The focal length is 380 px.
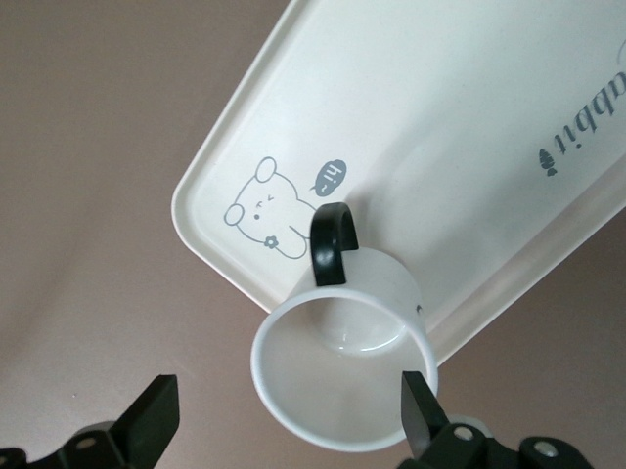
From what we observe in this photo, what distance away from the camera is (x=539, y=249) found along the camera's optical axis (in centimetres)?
23.7

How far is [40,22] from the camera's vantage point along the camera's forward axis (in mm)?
267

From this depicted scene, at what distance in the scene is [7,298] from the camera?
348mm

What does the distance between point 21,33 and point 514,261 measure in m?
0.378

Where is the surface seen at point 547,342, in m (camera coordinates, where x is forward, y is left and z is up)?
(0.252, -0.155, -0.070)

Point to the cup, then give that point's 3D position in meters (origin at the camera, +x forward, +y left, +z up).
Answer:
[342,382], at (0.240, -0.017, -0.091)

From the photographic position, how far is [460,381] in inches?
10.76

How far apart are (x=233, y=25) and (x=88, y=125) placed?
0.134 m

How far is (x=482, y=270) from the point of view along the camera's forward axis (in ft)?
0.813

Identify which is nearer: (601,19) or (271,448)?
(601,19)

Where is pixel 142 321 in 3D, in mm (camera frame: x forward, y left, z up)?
(321, 148, -71)

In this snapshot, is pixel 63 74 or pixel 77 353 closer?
pixel 63 74

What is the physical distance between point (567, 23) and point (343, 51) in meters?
0.122

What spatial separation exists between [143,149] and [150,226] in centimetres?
5.8

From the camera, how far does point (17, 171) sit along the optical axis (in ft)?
1.006

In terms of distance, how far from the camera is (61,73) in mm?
275

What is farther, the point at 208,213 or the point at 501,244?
the point at 208,213

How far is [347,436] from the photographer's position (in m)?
0.208
